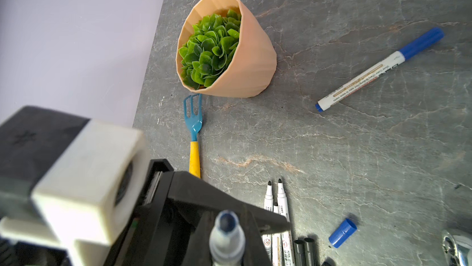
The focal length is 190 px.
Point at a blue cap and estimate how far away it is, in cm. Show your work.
Pixel: (347, 228)
Opposite edges: (331, 244), (353, 222)
Size in the image = √((353 - 331)² + (244 - 222)²) = 31 px
Real size ≈ 3.7 cm
Depth = focal length × real size / size in the image = 190 × 3.7 / 31 = 22.7 cm
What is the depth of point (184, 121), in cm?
47.9
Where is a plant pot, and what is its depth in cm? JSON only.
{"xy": [245, 79], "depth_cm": 26.9}
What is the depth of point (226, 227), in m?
0.06
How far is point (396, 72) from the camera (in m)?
0.22
